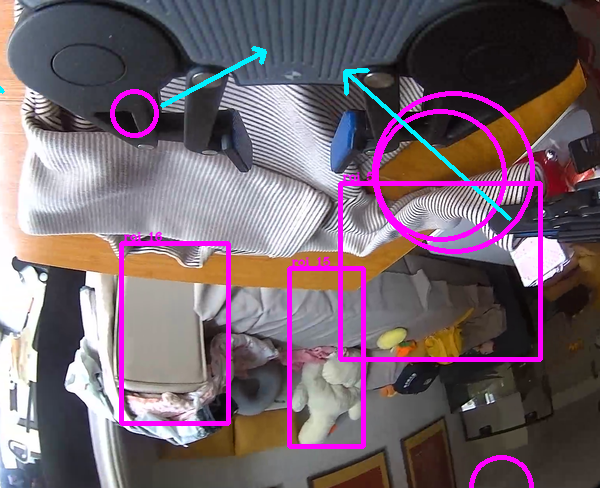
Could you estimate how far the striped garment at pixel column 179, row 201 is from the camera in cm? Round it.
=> 23
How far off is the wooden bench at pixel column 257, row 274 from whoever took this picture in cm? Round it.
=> 43
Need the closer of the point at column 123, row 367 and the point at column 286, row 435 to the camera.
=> point at column 123, row 367
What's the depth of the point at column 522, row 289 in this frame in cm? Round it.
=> 210
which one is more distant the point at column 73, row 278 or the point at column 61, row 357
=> point at column 73, row 278
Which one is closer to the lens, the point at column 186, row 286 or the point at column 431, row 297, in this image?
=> point at column 186, row 286
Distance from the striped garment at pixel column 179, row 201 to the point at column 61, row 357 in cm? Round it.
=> 114
